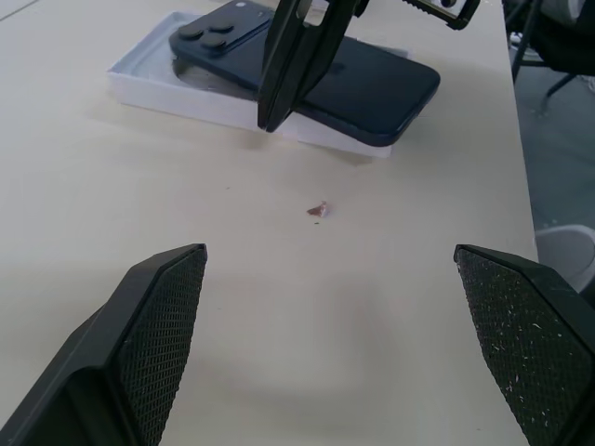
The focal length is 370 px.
The point at (374,299): more than 91 millimetres from the lens or not?
yes

So how far away from us is the point at (271,60) in this picture?
I'd say 163 millimetres.

I want to know how far the point at (498,84) is from the camera.
It's 285 millimetres away.

For this image, determine the depth of the point at (243,163).
Approximately 205 millimetres.

How much deeper does the point at (292,71) sit in the image than the point at (136,403)?
Looks like 102 millimetres.

What's the camera depth reading for the point at (537,271)?
I'd estimate 75 millimetres.

how far between the point at (374,299) and the point at (136,403)
Estimated: 105 millimetres.

